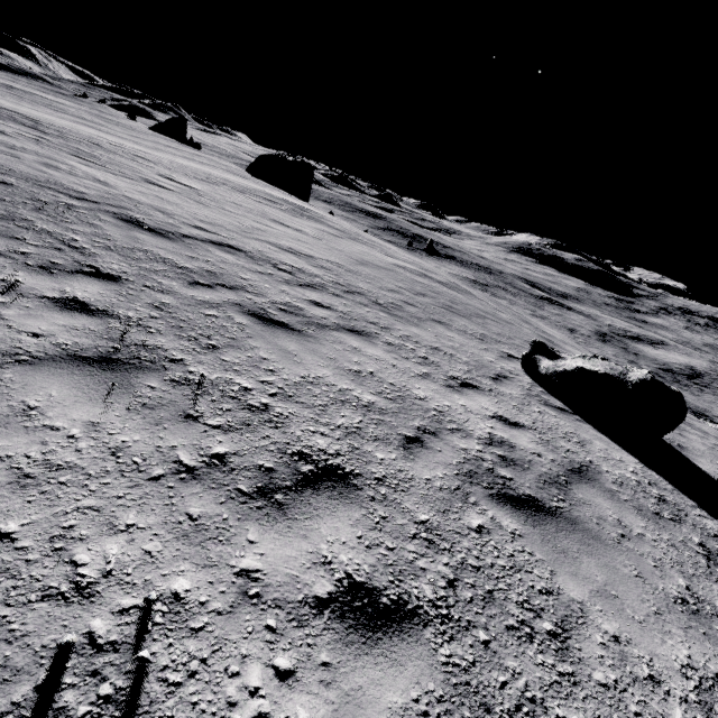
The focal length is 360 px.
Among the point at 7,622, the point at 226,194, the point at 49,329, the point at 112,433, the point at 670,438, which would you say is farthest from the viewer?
the point at 226,194

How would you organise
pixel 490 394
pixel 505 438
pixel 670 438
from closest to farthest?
pixel 505 438
pixel 490 394
pixel 670 438

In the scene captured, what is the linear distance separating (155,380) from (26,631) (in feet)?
6.73

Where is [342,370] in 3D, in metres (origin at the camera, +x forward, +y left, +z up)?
(4.95, 0.22, -0.16)

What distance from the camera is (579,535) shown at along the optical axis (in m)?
3.68

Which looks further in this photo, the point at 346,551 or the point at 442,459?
the point at 442,459

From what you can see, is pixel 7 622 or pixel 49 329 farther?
pixel 49 329

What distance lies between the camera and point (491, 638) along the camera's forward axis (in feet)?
7.61

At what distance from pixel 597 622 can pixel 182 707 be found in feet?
9.67

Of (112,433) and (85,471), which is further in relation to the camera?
(112,433)

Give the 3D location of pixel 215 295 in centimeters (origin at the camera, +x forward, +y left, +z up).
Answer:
(555, 221, 98)

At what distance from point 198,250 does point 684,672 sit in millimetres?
8610

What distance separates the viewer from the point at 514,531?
3355 millimetres

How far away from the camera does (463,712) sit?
1.89m

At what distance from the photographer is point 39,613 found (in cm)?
159

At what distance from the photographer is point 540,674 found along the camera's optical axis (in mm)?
2234

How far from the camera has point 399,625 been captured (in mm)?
2164

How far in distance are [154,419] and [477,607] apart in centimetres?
277

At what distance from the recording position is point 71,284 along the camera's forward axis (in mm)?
4238

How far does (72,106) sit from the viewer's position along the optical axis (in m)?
62.6

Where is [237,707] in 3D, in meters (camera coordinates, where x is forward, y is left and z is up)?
(1.57, 0.53, -1.53)

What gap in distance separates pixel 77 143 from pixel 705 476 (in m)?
22.6

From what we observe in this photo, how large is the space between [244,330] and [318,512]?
9.71 feet
